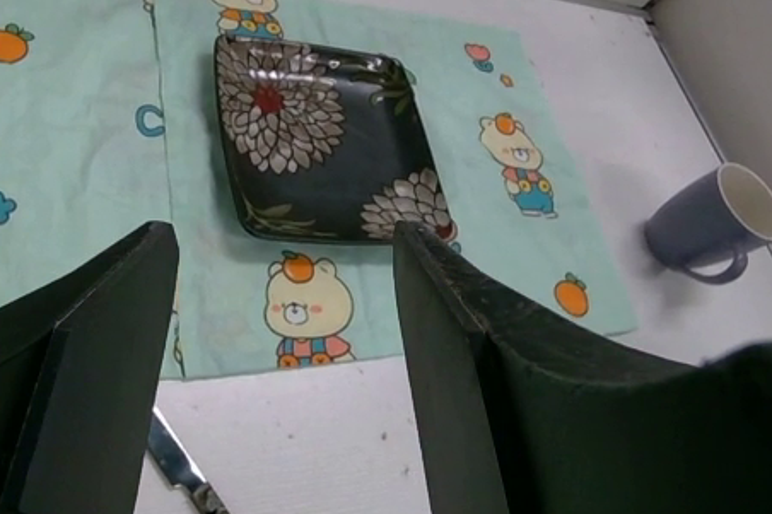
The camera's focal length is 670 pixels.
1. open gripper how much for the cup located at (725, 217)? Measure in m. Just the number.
0.117
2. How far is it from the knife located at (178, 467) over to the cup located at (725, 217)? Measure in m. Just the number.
0.517
